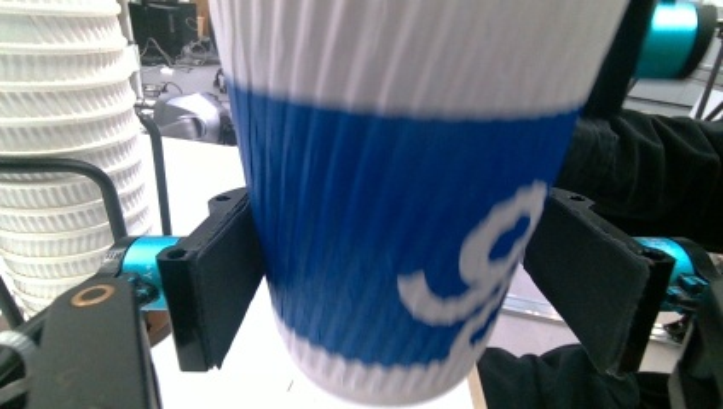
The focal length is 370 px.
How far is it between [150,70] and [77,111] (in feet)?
11.71

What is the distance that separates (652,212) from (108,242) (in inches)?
14.79

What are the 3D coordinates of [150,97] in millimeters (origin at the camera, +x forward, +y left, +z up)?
(2545, 1459, 736)

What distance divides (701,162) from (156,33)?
4.14 m

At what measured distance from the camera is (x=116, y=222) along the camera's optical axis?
0.19 meters

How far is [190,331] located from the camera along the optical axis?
7.0 centimetres

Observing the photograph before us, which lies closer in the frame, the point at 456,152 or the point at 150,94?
the point at 456,152

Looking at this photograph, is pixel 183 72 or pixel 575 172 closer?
pixel 575 172

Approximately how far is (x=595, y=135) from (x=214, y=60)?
13.252ft

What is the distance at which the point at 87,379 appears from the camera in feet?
0.15

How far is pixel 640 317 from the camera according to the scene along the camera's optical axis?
73mm

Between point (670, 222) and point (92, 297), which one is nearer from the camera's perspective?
point (92, 297)

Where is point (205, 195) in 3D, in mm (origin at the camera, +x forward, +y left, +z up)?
(405, 171, 10)

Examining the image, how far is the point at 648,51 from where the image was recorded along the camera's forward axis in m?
0.07

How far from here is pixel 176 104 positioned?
1.83 m

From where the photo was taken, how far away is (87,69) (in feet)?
0.54

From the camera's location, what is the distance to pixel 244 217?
0.265ft
